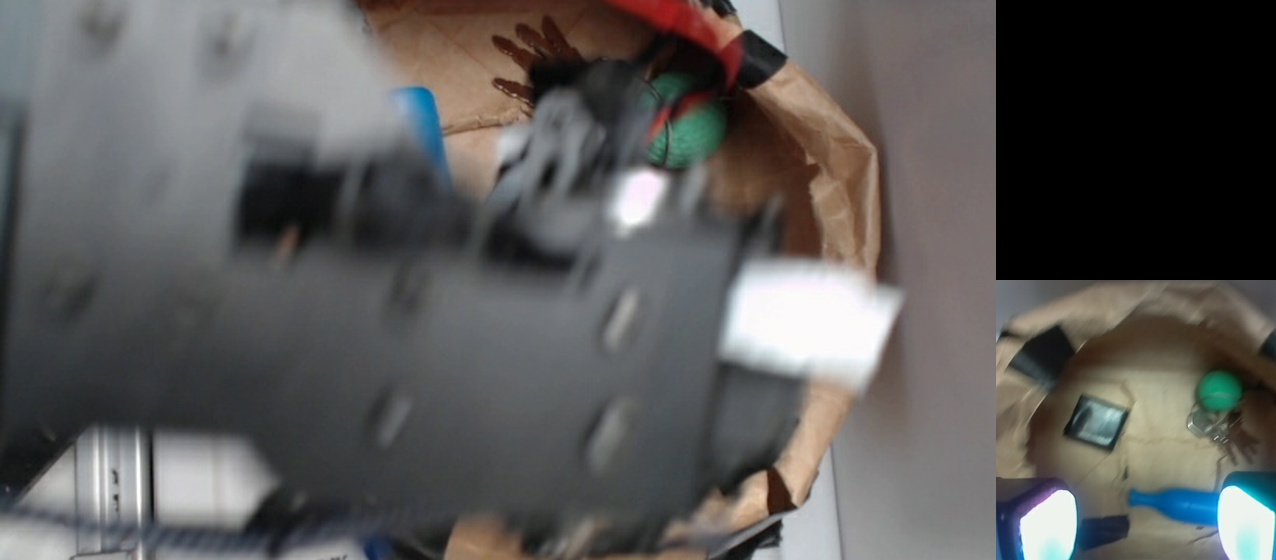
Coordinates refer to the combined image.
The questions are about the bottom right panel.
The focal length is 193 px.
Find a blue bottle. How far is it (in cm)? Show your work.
Pixel: (1177, 504)
Edges: (1172, 519), (1175, 488)
Span in pixels = √((1175 - 1172)² + (519 - 488)²) = 31 px
Actual span ≈ 2.9 cm
Distance from the camera = focal length · actual span / span in pixels = 193 · 2.9 / 31 = 18.1 cm
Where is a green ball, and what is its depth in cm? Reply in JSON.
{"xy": [1218, 390], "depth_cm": 17.6}
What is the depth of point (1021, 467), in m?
0.091
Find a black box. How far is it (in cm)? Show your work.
Pixel: (1096, 422)
Edges: (1073, 413), (1121, 431)
Span in pixels = √((1121 - 1073)² + (431 - 413)²) = 51 px
Actual span ≈ 4.6 cm
Distance from the camera = focal length · actual span / span in pixels = 193 · 4.6 / 51 = 17.4 cm
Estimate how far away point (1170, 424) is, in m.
0.205
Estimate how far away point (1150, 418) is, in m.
0.203
